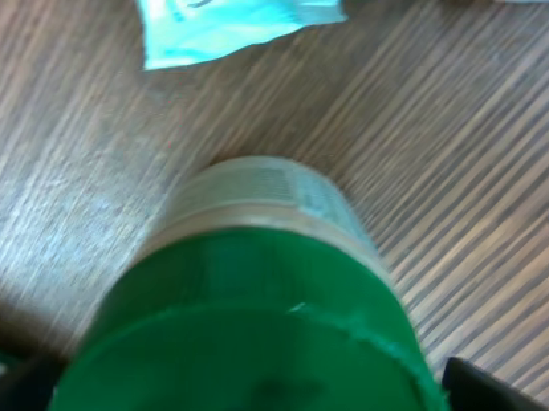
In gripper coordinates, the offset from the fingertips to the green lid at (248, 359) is 1 millimeter right, 30 millimeters up and 27 millimeters back.
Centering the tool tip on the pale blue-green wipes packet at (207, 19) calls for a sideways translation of 9 millimeters left.
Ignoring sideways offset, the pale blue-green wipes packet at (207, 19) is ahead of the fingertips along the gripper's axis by 42 millimeters.
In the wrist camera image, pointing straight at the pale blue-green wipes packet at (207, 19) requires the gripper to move up.
